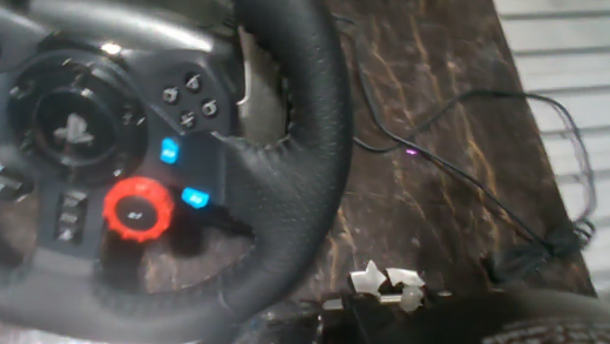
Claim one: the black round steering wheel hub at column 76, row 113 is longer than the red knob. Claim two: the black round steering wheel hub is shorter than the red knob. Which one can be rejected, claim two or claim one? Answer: claim two
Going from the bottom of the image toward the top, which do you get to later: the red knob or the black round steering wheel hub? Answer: the black round steering wheel hub
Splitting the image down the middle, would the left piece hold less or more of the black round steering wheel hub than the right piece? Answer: more
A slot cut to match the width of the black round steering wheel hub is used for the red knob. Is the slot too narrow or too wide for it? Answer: too wide
